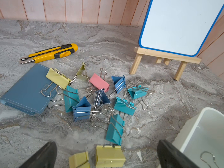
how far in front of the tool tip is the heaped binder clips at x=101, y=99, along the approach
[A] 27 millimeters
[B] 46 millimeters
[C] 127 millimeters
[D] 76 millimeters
[C]

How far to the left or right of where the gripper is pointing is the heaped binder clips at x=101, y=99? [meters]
0.013 meters to the left.

